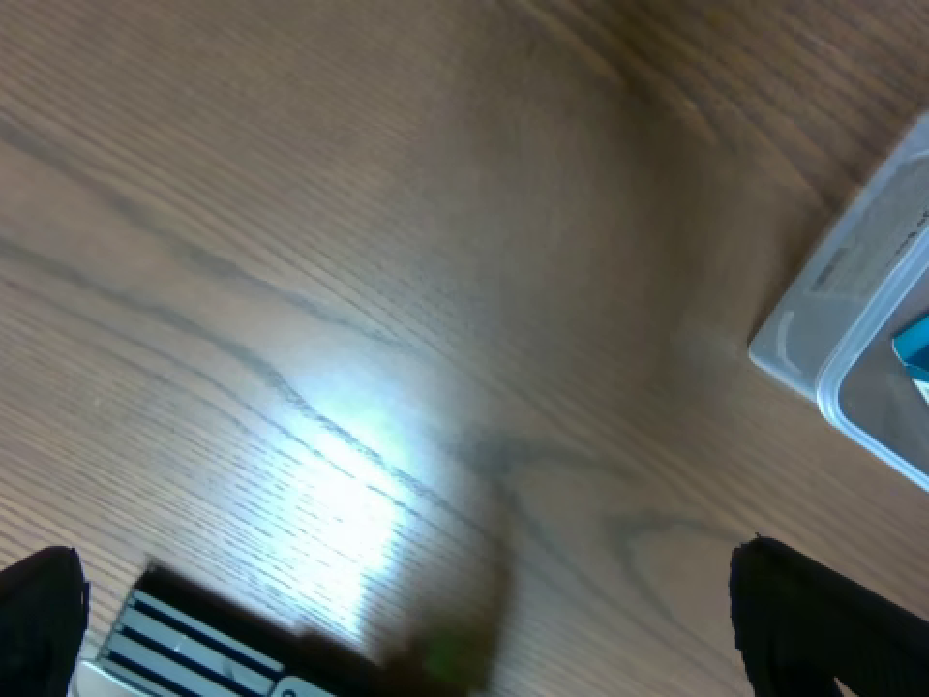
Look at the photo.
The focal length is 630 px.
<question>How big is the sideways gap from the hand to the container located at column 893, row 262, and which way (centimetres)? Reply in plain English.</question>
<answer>I'd say 19.9 cm to the right.</answer>
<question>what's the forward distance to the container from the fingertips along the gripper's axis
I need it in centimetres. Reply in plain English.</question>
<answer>Looks like 18.4 cm.</answer>
